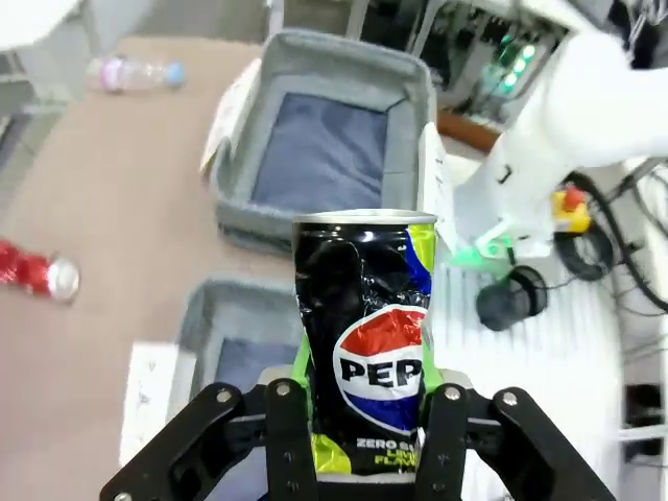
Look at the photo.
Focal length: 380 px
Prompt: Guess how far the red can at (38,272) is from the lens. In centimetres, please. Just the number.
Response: 33.9

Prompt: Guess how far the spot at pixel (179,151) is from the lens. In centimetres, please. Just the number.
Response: 47.1

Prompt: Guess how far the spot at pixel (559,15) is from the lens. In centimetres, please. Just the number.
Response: 116.7

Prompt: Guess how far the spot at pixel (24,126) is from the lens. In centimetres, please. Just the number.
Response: 138.9

